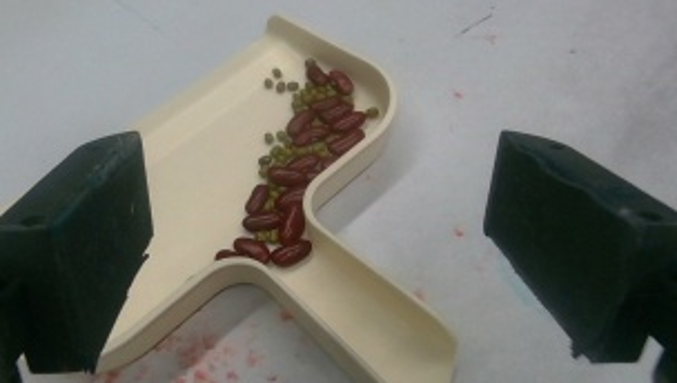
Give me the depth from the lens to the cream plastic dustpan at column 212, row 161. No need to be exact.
Approximately 8 in.
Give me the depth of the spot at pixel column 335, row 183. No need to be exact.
Approximately 7 in.
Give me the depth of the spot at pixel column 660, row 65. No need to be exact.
Approximately 9 in.
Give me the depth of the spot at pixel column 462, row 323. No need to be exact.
Approximately 6 in.
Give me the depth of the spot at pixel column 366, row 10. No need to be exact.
Approximately 10 in.
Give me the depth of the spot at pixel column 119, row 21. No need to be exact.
Approximately 11 in.
